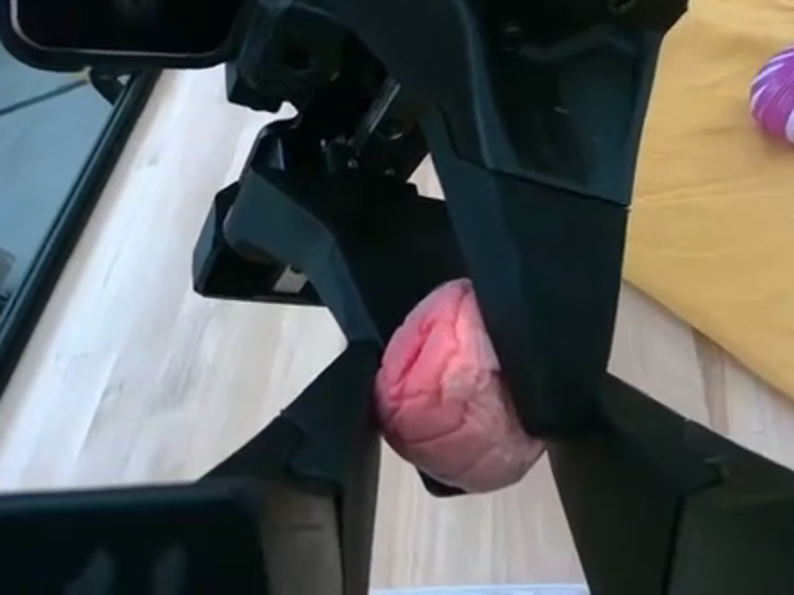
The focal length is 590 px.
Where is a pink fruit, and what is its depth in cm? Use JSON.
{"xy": [422, 404], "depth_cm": 7.9}
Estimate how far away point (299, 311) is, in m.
0.371
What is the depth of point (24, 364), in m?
0.456
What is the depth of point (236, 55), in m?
0.133
